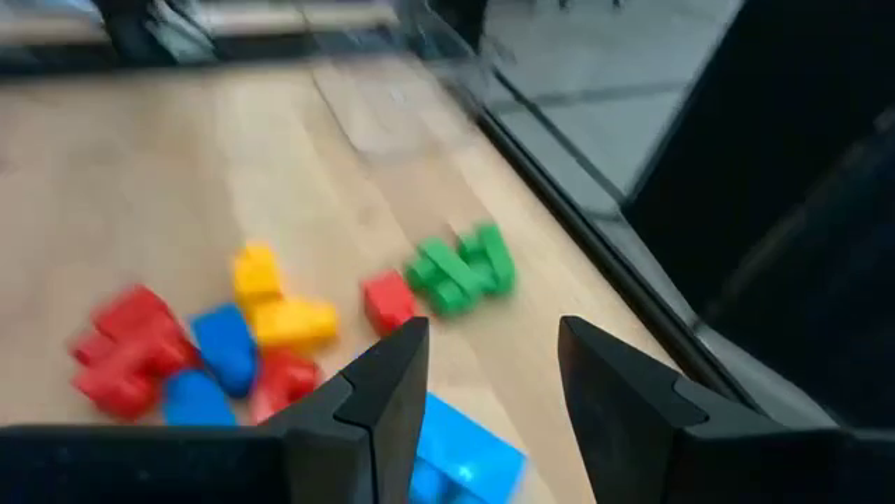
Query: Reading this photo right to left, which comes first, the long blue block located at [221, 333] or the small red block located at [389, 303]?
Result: The small red block
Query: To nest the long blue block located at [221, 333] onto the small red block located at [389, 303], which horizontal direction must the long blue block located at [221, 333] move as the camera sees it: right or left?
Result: Right
